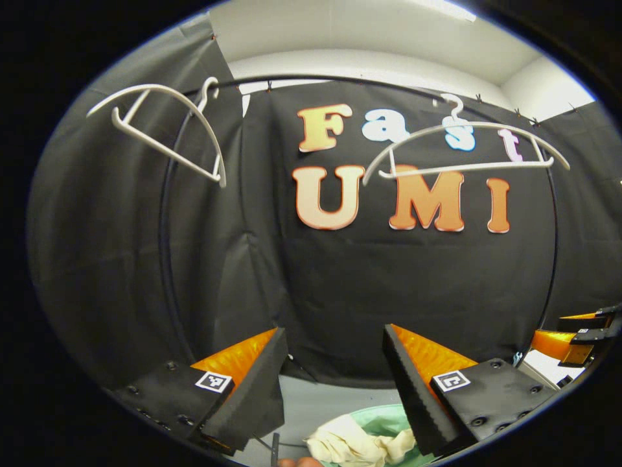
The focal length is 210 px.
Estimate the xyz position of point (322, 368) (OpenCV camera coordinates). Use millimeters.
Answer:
(46, 944, 1024)

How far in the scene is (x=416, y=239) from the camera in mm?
799

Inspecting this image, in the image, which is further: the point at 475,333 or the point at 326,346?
the point at 326,346

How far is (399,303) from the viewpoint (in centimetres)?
86.1

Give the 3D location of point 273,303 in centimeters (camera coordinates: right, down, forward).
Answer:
(-19.9, 40.1, 98.5)

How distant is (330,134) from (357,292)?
0.85 m

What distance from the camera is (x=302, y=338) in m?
1.02

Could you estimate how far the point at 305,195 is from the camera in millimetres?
899

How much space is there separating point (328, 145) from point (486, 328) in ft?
4.22

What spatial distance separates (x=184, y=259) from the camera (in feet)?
1.83

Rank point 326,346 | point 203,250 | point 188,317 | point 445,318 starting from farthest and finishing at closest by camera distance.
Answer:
point 326,346 > point 445,318 > point 203,250 > point 188,317

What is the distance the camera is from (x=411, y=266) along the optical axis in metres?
0.82

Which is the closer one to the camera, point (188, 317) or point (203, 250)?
point (188, 317)

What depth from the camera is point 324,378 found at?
1.02 metres

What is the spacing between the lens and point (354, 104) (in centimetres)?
86.1

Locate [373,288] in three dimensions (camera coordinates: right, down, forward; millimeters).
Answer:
(279, 283, 877)

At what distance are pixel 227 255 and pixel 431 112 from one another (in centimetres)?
125.6

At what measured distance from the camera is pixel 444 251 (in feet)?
2.54

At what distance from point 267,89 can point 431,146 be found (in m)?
1.07

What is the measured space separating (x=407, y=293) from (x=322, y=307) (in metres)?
0.41

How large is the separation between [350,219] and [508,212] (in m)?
0.77

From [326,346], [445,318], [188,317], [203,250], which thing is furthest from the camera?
[326,346]
